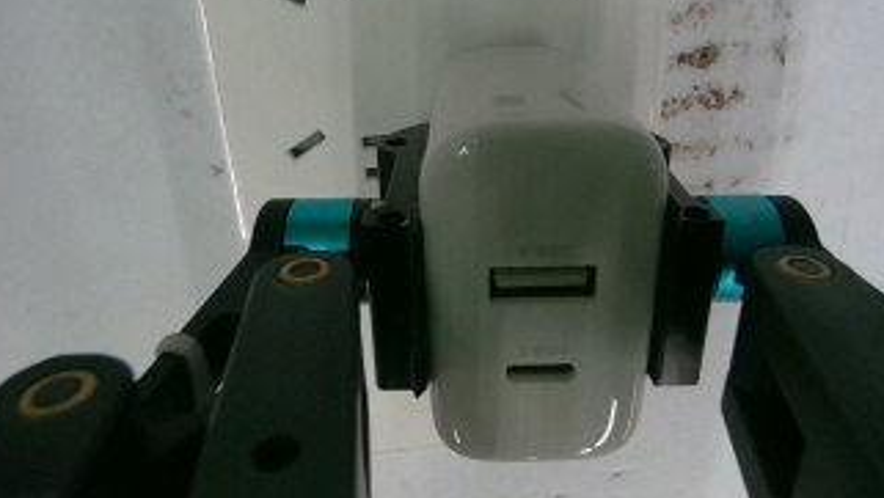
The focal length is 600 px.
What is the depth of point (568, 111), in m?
0.075
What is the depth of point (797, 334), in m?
0.062
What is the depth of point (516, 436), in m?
0.087
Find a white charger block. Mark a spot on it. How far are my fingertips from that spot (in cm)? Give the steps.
Where the fingertips would meet: pixel (506, 210), depth ≈ 11.2 cm
White charger block: pixel (543, 177), depth ≈ 7.4 cm
Forward = object depth − fingertip depth = 7.4 − 11.2 = -3.8 cm
Right of the fingertips ≈ 0.2 cm
Down from the fingertips ≈ -0.6 cm
Straight-line distance = √(forward² + right² + down²) = √((-3.8)² + 0.2² + (-0.6)²) = 3.9 cm
